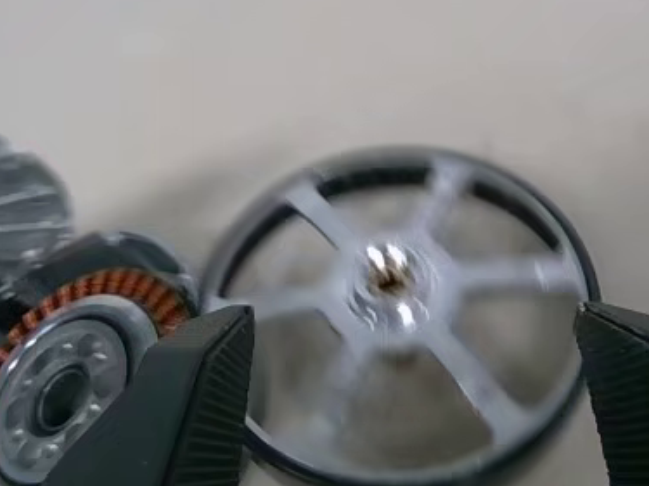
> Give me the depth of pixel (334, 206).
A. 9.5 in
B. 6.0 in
B. 6.0 in
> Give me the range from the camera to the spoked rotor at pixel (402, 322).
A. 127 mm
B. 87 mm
A. 127 mm
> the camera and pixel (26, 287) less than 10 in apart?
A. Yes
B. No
A. Yes
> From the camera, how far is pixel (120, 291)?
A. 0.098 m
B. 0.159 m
B. 0.159 m
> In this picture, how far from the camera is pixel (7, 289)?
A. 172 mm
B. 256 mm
A. 172 mm
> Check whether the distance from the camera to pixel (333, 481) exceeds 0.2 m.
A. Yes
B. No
B. No
